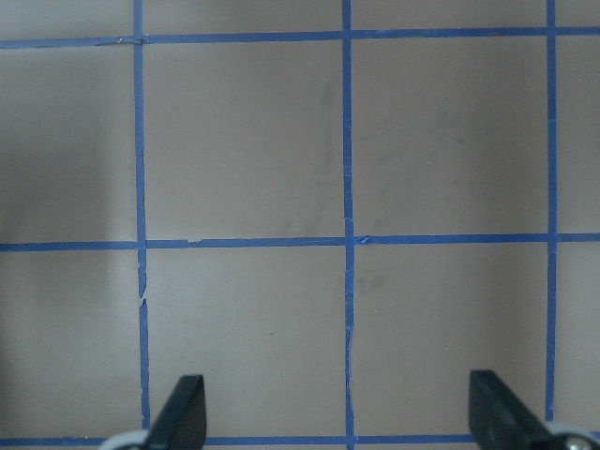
Find the depth of the spot at pixel [249, 16].
Options: 50.1 cm | 27.7 cm | 15.3 cm | 90.6 cm
50.1 cm
Find the depth of the spot at pixel [107, 101].
Options: 141.8 cm | 84.8 cm | 50.6 cm | 30.3 cm
50.6 cm
Find the depth of the spot at pixel [475, 173].
Options: 18.6 cm | 50.6 cm | 30.7 cm
50.6 cm
Find the depth of the spot at pixel [133, 304].
Options: 85.2 cm | 141.1 cm | 51.5 cm | 31.1 cm
51.5 cm
Find the depth of the spot at pixel [37, 160].
Options: 13.7 cm | 26.4 cm | 51.0 cm | 7.1 cm
51.0 cm
Find the depth of the spot at pixel [350, 150].
Options: 50.7 cm | 360.0 cm | 187.2 cm | 97.4 cm
50.7 cm
Depth estimate for the spot at pixel [36, 88], please.
Options: 108.4 cm | 50.6 cm
50.6 cm
